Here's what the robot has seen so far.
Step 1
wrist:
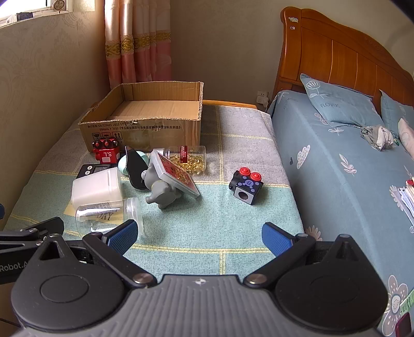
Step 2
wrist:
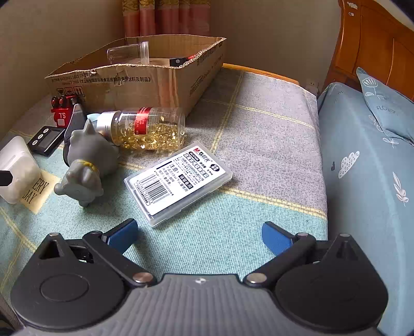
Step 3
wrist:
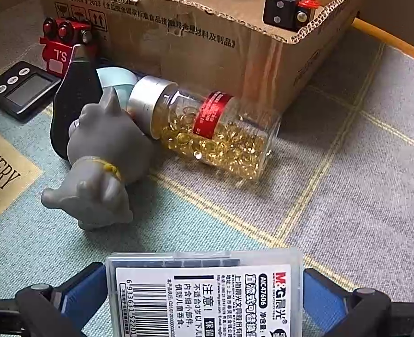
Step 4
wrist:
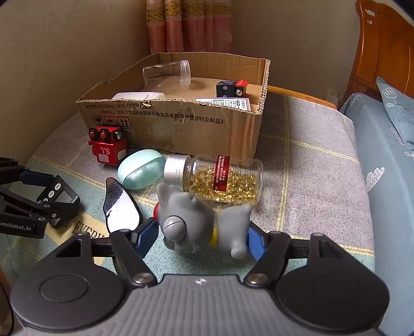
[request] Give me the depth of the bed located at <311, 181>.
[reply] 219 mm.
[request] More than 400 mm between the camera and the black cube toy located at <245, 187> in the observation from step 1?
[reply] No.
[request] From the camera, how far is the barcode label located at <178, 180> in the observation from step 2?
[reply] 171 mm.
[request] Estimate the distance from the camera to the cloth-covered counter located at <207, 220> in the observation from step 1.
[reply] 287 mm.
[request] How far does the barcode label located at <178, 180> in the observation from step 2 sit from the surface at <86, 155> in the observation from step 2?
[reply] 88 mm.
